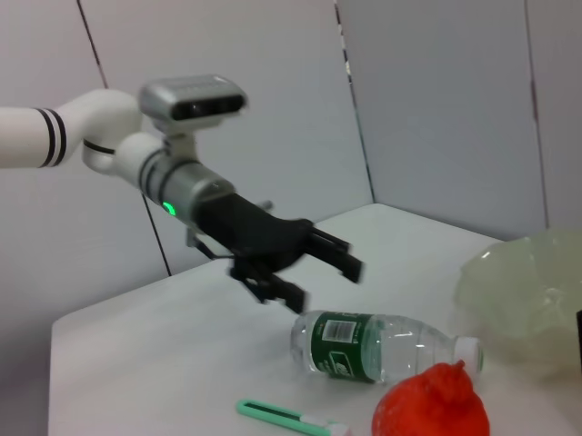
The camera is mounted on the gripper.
The camera is separated from the art knife located at [291, 418] by 487 mm.
From where the picture was taken, the bottle located at [377, 348] is about 494 mm away.
Measured from the camera, the farther of the spot at pixel [538, 17] and the spot at pixel [239, 176] is the spot at pixel [239, 176].
The camera is separated from the spot at pixel [441, 315] by 611 mm.
The spot at pixel [438, 188] lies at a distance from the bottle located at [377, 348] of about 436 mm.
The camera is separated from the spot at pixel [438, 188] by 869 mm.
Along the camera's viewing axis, the spot at pixel [372, 216] is 990 mm out.
The spot at pixel [364, 106] is more remote from the camera than the spot at pixel [495, 242] by 222 mm.
